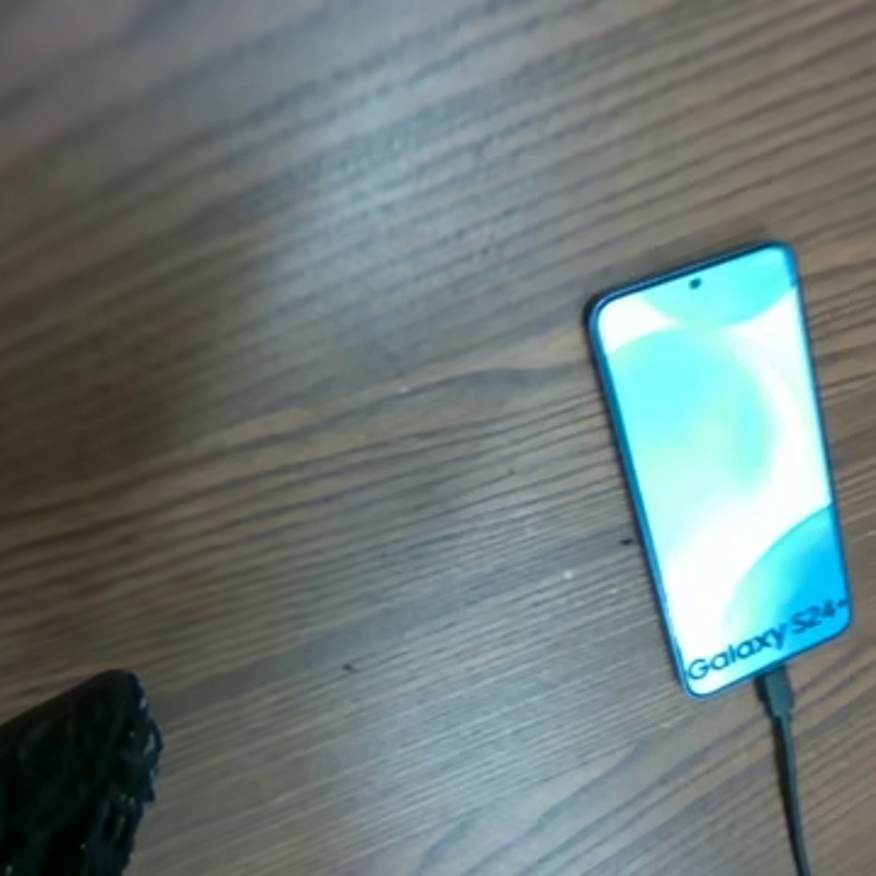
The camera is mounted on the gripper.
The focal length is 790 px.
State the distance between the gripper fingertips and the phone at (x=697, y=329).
18.6 centimeters, roughly.
